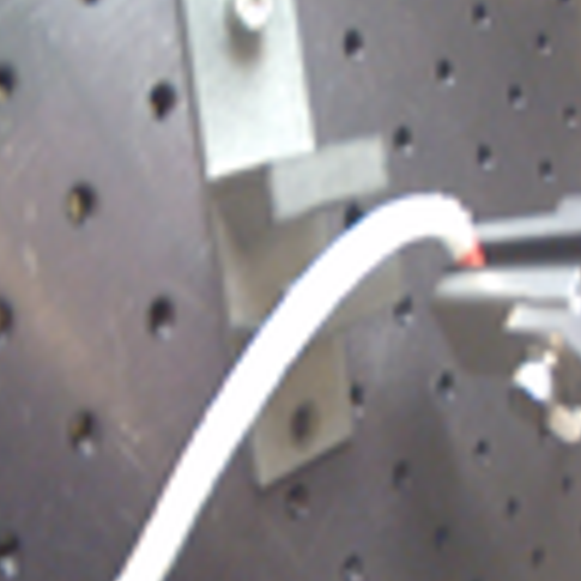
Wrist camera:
- small metal bracket (x, y): x=275, y=130
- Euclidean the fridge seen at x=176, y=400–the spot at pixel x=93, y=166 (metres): not in view
- viewer distance to the spot at pixel x=196, y=118 (metres): 0.13
- camera-to-spot at pixel x=354, y=535 distance (metres): 0.16
